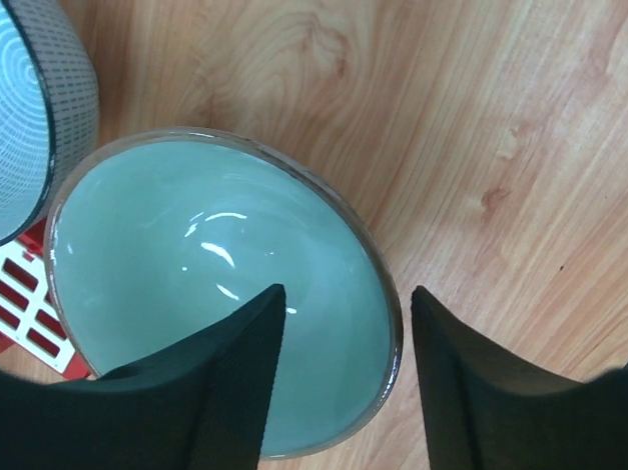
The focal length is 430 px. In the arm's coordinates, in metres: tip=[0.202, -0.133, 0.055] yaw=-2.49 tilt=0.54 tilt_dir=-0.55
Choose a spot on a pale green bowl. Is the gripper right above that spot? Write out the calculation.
Pale green bowl: pixel (195, 220)
Going straight down, the gripper lands at: (347, 293)
Offset right in the picture ≈ -0.058 m
Offset up in the picture ≈ 0.021 m
Picture right, in the arm's axes = (cos(yaw), sin(yaw)) = (cos(-2.49), sin(-2.49)) = (-0.795, -0.606)
Picture up, in the arm's axes = (-sin(yaw), cos(yaw)) = (0.606, -0.795)
Move = offset right × picture right + offset up × picture up = -0.058 × (-0.795, -0.606) + 0.021 × (0.606, -0.795) = (0.059, 0.018) m
New position = tip + move = (0.202, -0.133) + (0.059, 0.018) = (0.261, -0.115) m
Distance to move = √(0.059² + 0.018²) = 0.062 m
Lined up (within 0.02 m)? 0.062 ≥ 0.02, so no
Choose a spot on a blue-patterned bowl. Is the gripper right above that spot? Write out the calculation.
Blue-patterned bowl: pixel (19, 72)
Going straight down, the gripper lands at: (347, 293)
Offset right in the picture ≈ -0.142 m
Offset up in the picture ≈ 0.072 m
Picture right, in the arm's axes = (cos(yaw), sin(yaw)) = (cos(-2.49), sin(-2.49)) = (-0.795, -0.606)
Picture up, in the arm's axes = (-sin(yaw), cos(yaw)) = (0.606, -0.795)
Move = offset right × picture right + offset up × picture up = -0.142 × (-0.795, -0.606) + 0.072 × (0.606, -0.795) = (0.157, 0.029) m
New position = tip + move = (0.202, -0.133) + (0.157, 0.029) = (0.359, -0.104) m
Distance to move = √(0.157² + 0.029²) = 0.160 m
Lined up (within 0.02 m)? 0.160 ≥ 0.02, so no
